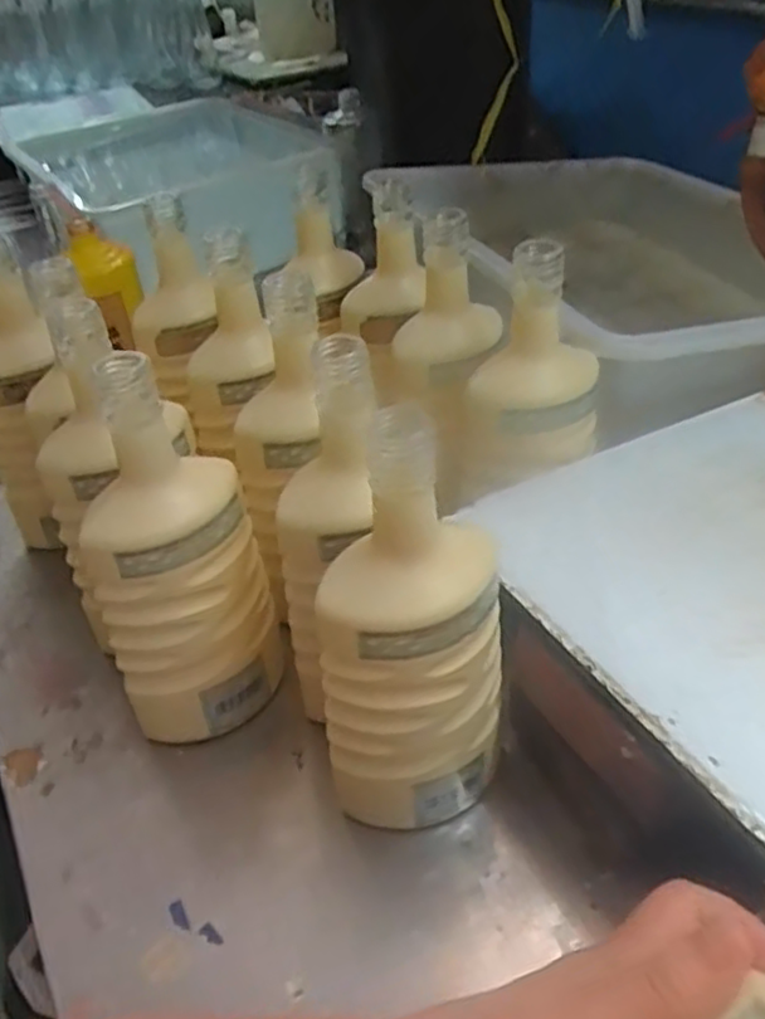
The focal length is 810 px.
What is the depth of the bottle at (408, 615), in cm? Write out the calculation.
Edge pixels: (395, 406), (421, 829)
Physical span ≈ 21.9 cm
Span in pixels = sqrt((421 - 395)^2 + (829 - 406)^2) = 424 px
Distance from the camera = focal length * physical span / span in pixels = 810 * 21.9 / 424 = 41.8 cm
